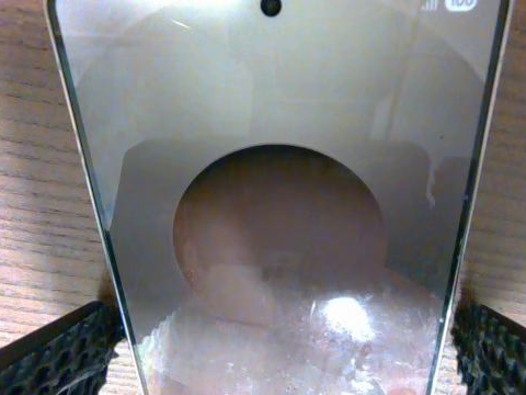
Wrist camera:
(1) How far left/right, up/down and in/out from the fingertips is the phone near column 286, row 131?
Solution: Right 0.0 cm, up 5.4 cm, back 0.4 cm.
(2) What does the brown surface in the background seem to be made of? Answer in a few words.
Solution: Wood, or a wood-look material
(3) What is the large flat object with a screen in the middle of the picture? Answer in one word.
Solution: Phone
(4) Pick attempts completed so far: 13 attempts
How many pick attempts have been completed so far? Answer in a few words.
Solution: 13 attempts
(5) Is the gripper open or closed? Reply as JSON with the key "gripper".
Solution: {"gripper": "open"}
